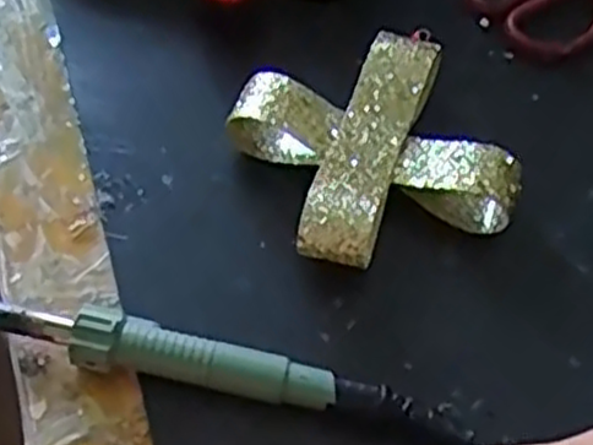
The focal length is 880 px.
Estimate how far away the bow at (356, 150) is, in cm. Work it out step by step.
Edge pixels: (296, 239), (521, 165)
Physical size ≈ 11.0 cm
Apparent size = √((521 − 296)² + (239 − 165)²) = 237 px
Depth = focal length × physical size / apparent size = 880 × 11.0 / 237 = 40.8 cm
